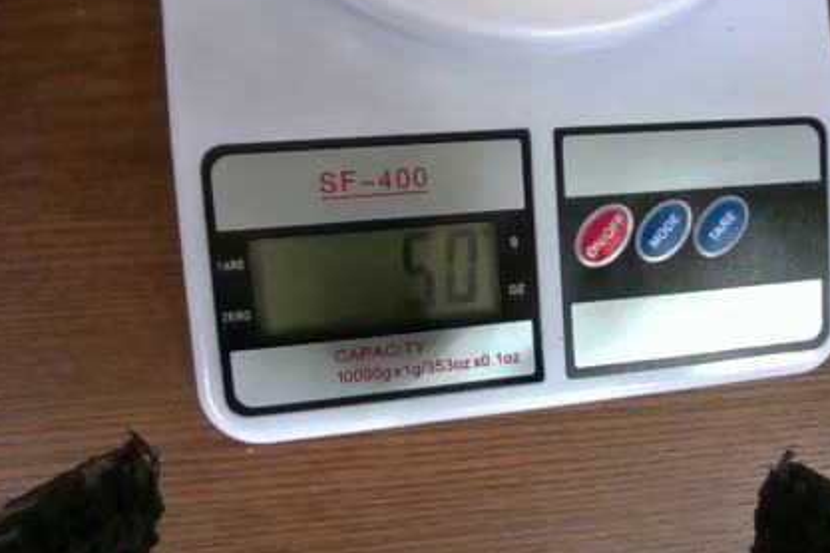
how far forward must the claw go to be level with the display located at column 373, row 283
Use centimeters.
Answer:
Around 5.1 cm to go.
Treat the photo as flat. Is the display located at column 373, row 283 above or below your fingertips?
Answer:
In the photo, the display located at column 373, row 283 is above the fingertips.
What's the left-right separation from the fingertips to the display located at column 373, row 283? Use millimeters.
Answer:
Around 20 mm to the left.
